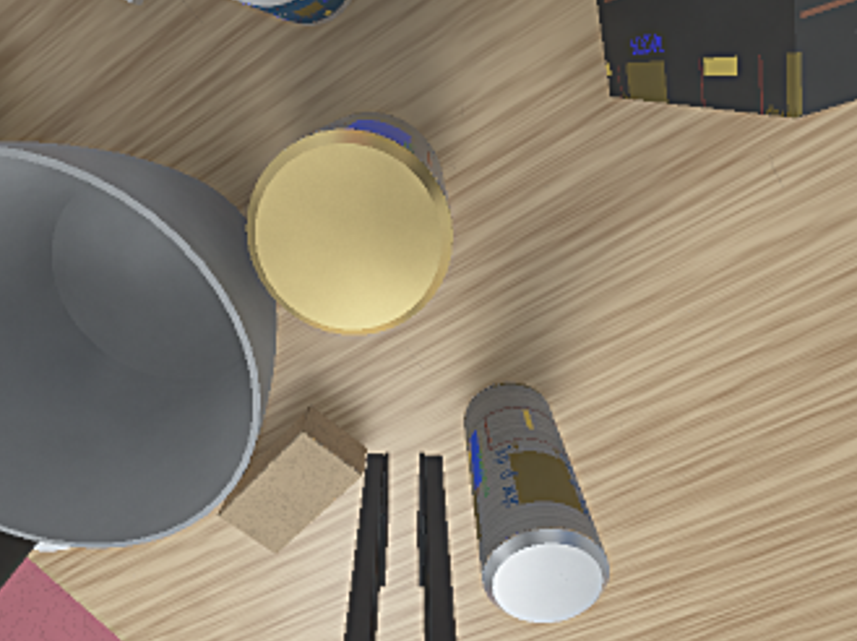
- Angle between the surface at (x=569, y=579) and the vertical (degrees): 90
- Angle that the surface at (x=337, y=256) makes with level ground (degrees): 0
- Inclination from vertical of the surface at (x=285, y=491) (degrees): 90
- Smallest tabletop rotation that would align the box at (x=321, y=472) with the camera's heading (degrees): 45
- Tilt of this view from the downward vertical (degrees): 22
